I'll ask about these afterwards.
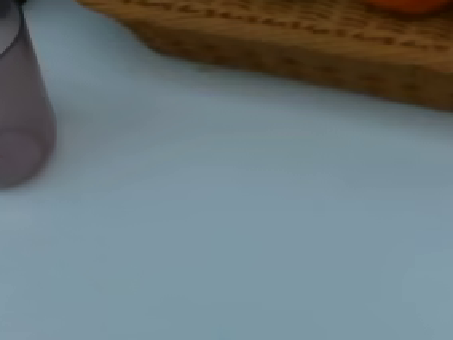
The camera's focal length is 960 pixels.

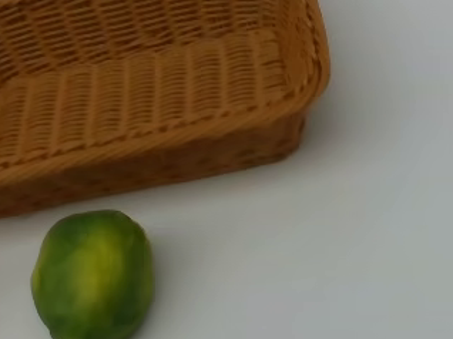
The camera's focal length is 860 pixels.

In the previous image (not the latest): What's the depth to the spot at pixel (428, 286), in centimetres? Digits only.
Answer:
43.5
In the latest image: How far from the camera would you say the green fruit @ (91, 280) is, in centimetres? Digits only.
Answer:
40.3
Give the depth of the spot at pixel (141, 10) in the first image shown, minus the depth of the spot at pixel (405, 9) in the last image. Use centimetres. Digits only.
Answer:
-10.2
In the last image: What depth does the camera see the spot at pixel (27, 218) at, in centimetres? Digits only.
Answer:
51.2
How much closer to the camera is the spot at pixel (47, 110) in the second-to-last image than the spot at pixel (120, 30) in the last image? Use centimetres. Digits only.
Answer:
11.1
